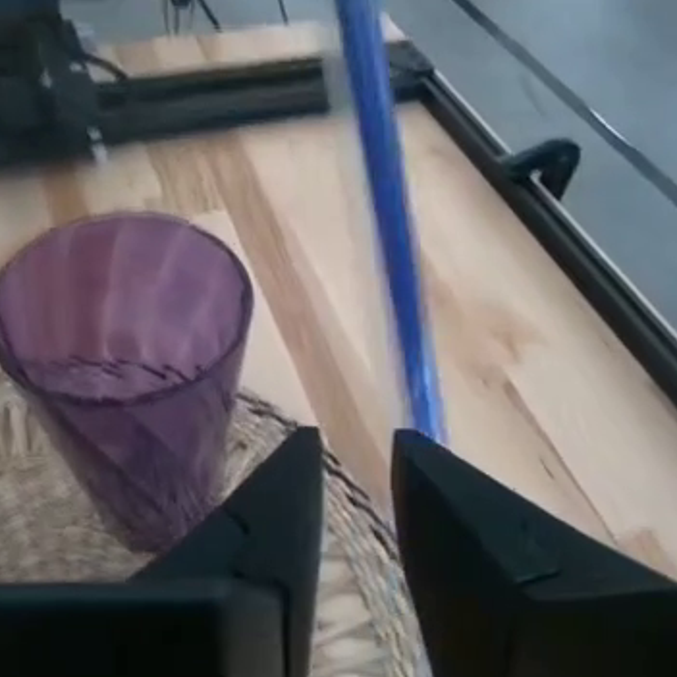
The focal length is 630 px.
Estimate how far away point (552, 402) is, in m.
0.389
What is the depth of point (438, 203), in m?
0.504
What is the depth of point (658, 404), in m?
0.393
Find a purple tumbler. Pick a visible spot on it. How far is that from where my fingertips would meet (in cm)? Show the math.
Where the fingertips would meet: at (359, 455), depth ≈ 10.9 cm
Purple tumbler: at (118, 307), depth ≈ 25.8 cm
Forward = object depth - fingertip depth = 25.8 - 10.9 = 14.9 cm
Right of the fingertips ≈ -8.5 cm
Down from the fingertips ≈ -3.5 cm
Total distance = sqrt(forward^2 + right^2 + down^2) = sqrt(14.9^2 + (-8.5)^2 + (-3.5)^2) = 17.5 cm
